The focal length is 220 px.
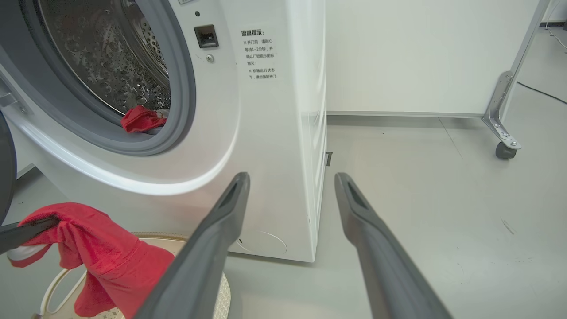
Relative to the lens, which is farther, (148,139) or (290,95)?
(148,139)

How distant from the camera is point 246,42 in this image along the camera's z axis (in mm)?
193

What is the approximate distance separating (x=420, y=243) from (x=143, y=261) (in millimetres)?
522

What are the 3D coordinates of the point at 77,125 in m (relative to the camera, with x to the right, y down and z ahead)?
(-0.328, -0.051, 0.337)

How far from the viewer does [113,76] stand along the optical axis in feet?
1.607

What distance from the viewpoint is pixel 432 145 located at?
2.377 ft

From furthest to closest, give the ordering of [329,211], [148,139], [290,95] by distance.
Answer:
[329,211]
[148,139]
[290,95]

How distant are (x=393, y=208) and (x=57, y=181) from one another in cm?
75.8

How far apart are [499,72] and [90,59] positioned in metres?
1.060

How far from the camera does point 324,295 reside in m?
0.407

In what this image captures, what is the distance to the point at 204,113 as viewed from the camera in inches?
10.71

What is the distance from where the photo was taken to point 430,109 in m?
0.743

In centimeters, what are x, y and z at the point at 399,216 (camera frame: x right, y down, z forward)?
(28.7, 14.6, 52.9)

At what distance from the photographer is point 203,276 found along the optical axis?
61mm

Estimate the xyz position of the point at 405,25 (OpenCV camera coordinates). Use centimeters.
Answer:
(34.9, -37.3, 60.4)

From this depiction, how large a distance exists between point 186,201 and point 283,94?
0.866 feet

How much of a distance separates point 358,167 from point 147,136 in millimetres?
568

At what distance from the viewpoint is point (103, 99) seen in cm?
39.7

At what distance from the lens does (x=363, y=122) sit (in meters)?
0.886

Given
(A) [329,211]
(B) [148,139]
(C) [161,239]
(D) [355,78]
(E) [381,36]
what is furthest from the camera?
(D) [355,78]

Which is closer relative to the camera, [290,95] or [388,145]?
[290,95]

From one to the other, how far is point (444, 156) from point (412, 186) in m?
0.189

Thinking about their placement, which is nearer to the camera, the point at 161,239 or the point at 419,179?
the point at 161,239
